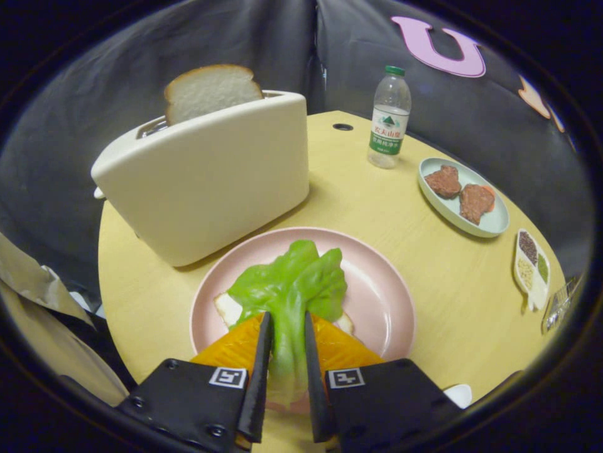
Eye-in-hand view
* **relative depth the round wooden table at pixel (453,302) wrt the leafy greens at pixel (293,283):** 34 mm
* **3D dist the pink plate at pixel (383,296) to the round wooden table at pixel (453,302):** 103 mm
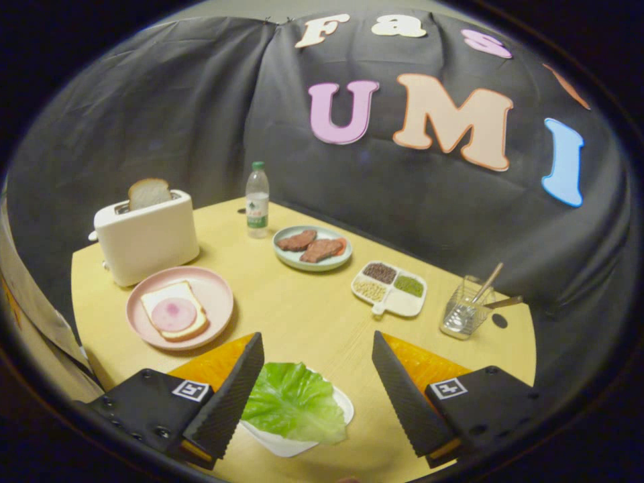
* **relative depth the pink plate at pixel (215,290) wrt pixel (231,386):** 309 mm
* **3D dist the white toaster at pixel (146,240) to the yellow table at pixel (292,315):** 336 mm
